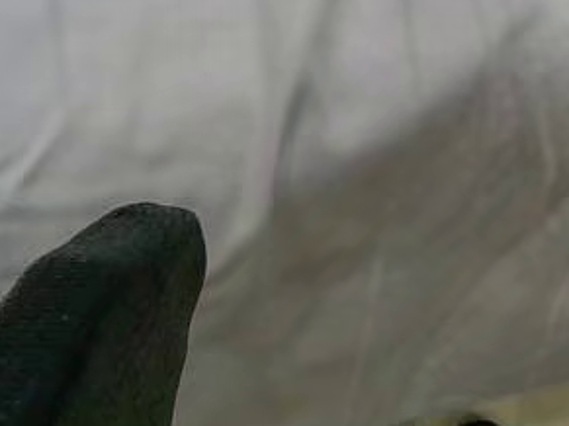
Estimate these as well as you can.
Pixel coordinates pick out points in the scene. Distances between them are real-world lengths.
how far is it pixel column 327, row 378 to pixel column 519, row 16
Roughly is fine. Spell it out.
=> Sixteen centimetres.
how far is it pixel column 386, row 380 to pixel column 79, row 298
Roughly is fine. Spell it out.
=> Twenty-eight centimetres.
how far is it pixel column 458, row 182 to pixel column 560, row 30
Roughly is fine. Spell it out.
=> Six centimetres.
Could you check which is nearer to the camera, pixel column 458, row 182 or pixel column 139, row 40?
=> Pixel column 139, row 40.
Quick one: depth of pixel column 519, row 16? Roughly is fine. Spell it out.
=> Twenty-five centimetres.
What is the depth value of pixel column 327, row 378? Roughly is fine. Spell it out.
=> Thirty-three centimetres.
